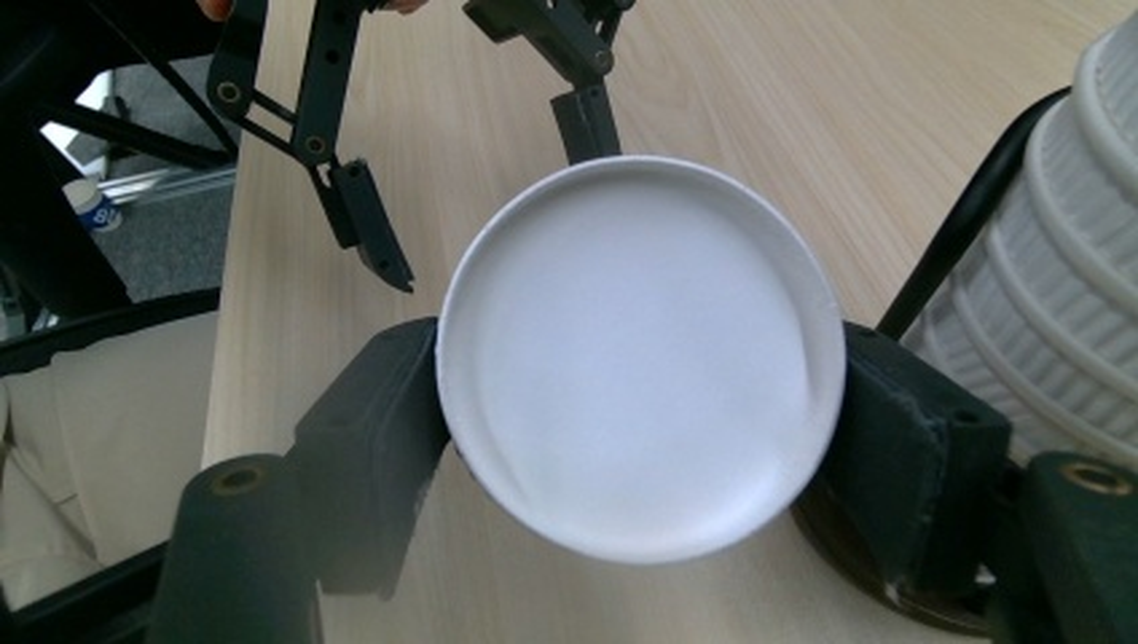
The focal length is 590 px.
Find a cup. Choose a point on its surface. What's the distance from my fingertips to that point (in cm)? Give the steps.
Where the fingertips would meet: pixel (614, 355), depth ≈ 11.2 cm
Cup: pixel (97, 210), depth ≈ 120.3 cm
Ahead = object depth − fingertip depth = 120.3 − 11.2 = 109.1 cm
Right of the fingertips ≈ -98.6 cm
Down from the fingertips ≈ -23.7 cm
Straight-line distance = √(ahead² + right² + down²) = √(109.1² + (-98.6)² + (-23.7)²) = 149.0 cm
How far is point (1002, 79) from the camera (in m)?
0.326
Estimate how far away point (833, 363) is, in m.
0.082
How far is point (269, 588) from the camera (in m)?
0.051
